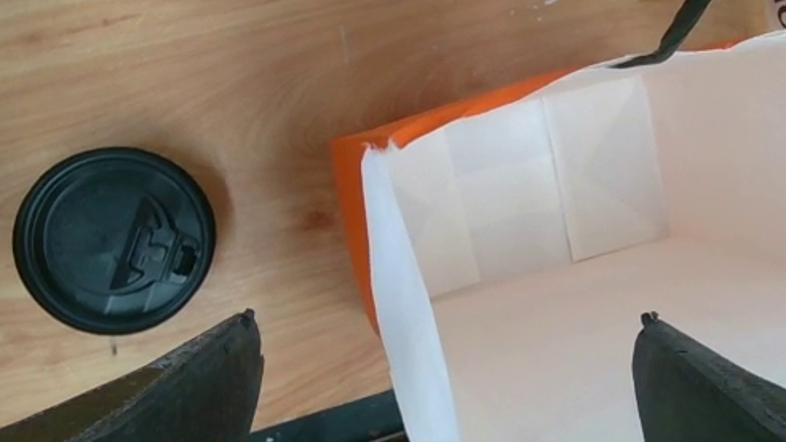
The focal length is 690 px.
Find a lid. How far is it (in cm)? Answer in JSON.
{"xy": [114, 232], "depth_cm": 34.8}
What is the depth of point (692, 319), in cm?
30.0
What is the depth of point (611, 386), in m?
0.252
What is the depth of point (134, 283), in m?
0.353
